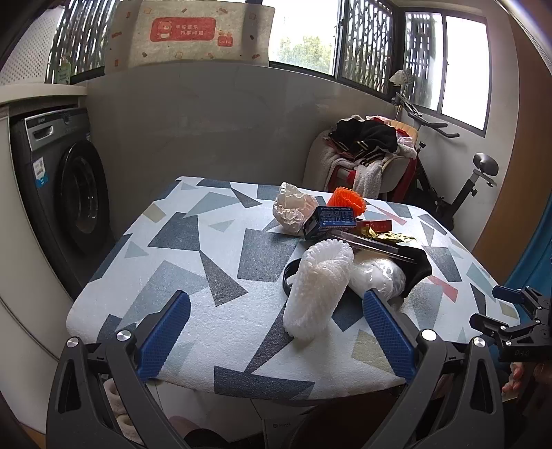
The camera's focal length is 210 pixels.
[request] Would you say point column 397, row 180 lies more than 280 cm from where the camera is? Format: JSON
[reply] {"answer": false}
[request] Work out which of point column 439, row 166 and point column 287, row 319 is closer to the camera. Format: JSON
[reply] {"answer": "point column 287, row 319"}
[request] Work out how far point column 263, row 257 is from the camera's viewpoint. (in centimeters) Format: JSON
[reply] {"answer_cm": 38.3}
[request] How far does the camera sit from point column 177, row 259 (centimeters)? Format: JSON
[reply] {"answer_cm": 34.8}
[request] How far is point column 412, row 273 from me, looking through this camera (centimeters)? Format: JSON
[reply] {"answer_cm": 31.8}
